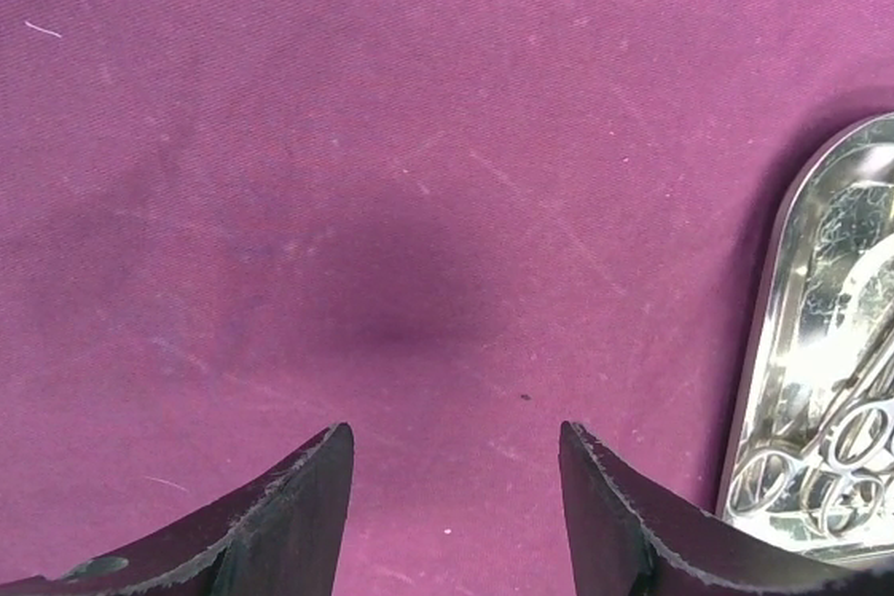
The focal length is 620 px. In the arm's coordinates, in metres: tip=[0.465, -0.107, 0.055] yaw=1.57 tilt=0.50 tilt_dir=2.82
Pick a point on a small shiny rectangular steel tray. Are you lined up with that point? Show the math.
Small shiny rectangular steel tray: at (858, 461)
Going straight down, the gripper lands at: (441, 369)
Offset right in the image ≈ 0.148 m
Offset up in the image ≈ -0.047 m
Image right, in the arm's axes = (cos(yaw), sin(yaw)) = (cos(1.57), sin(1.57)) = (0.001, 1.000)
Image up, in the arm's axes = (-sin(yaw), cos(yaw)) = (-1.000, 0.001)
Move = offset right * image right + offset up * image up = 0.148 * (0.001, 1.000) + (-0.047) * (-1.000, 0.001) = (0.047, 0.148) m
Target = tip + move = (0.465, -0.107) + (0.047, 0.148) = (0.512, 0.041) m
Length of the move = sqrt(0.047^2 + 0.148^2) = 0.155 m
Lined up (within 0.02 m)? 0.155 >= 0.02, so no
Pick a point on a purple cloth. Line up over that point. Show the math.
Purple cloth: at (440, 195)
Going straight down, the gripper lands at: (441, 369)
Offset right in the image ≈ 0.000 m
Offset up in the image ≈ 0.050 m
Image right, in the arm's axes = (cos(yaw), sin(yaw)) = (cos(1.57), sin(1.57)) = (0.001, 1.000)
Image up, in the arm's axes = (-sin(yaw), cos(yaw)) = (-1.000, 0.001)
Move = offset right * image right + offset up * image up = 0.000 * (0.001, 1.000) + 0.050 * (-1.000, 0.001) = (-0.050, 0.000) m
Target = tip + move = (0.465, -0.107) + (-0.050, 0.000) = (0.415, -0.107) m
Length of the move = sqrt((-0.050)^2 + 0.000^2) = 0.050 m
Lined up already (within 0.02 m)? 0.050 >= 0.02, so no
